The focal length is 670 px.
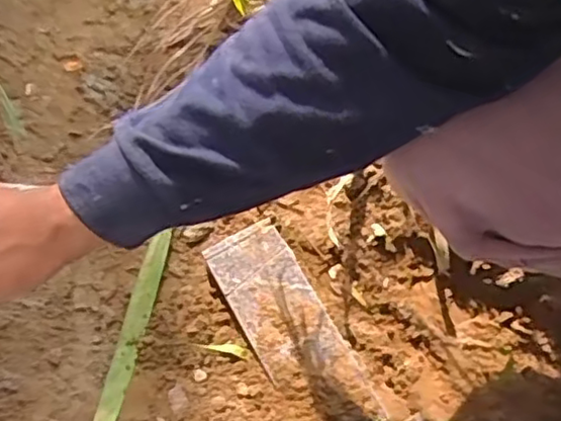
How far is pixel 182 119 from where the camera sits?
1.135 feet

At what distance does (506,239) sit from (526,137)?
0.067 metres

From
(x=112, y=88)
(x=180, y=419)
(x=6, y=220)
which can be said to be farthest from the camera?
(x=112, y=88)

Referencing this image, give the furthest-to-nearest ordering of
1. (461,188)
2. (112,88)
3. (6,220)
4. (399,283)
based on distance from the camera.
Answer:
(112,88), (399,283), (461,188), (6,220)

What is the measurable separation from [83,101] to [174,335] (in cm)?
28.5

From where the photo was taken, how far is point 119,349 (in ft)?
1.860

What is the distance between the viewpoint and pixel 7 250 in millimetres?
343

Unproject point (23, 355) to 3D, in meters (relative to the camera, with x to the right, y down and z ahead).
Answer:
(-0.223, 0.126, 0.555)

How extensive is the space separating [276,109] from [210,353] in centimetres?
30.3

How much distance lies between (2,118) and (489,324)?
0.522 m

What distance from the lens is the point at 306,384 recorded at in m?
0.549

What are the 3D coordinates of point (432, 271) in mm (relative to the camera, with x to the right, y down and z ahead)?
(133, 55, 604)

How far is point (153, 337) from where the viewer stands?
581mm

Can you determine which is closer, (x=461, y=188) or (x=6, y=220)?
(x=6, y=220)

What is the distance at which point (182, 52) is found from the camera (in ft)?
2.436

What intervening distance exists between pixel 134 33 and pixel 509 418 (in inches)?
22.05

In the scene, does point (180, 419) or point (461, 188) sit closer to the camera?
point (461, 188)

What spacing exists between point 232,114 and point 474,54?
4.59 inches

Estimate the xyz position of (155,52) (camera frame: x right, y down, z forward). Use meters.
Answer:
(-0.141, -0.176, 0.746)

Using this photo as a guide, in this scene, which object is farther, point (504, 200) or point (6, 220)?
point (504, 200)

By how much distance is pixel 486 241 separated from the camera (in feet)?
1.313

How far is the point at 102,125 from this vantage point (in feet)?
2.268

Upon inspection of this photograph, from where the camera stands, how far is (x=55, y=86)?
2.345 ft
